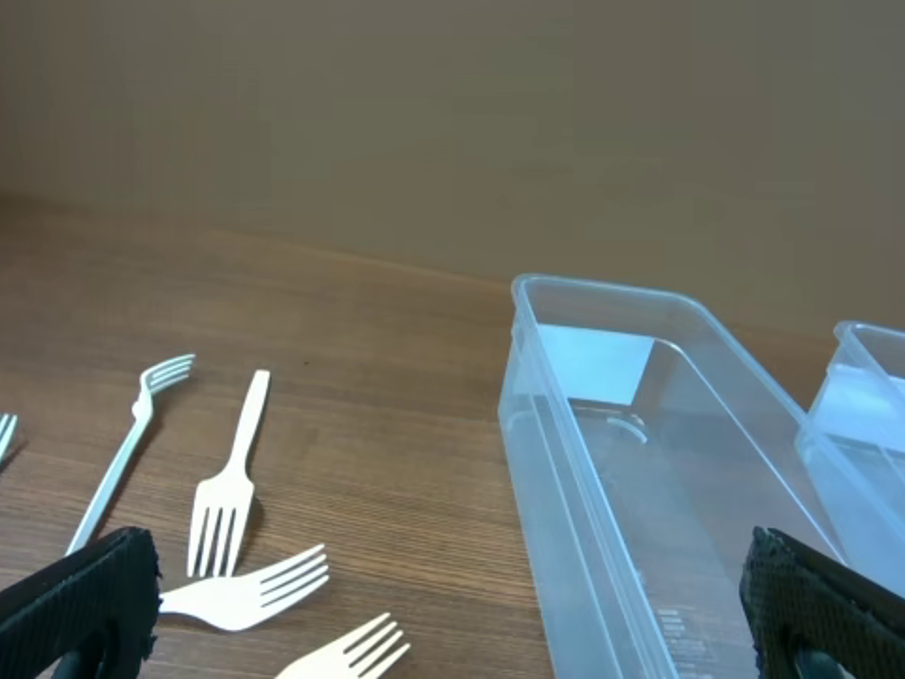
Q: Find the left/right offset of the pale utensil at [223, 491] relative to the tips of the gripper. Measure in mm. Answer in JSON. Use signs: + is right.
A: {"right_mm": -120}
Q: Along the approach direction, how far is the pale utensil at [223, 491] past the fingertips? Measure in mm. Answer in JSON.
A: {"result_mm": 181}
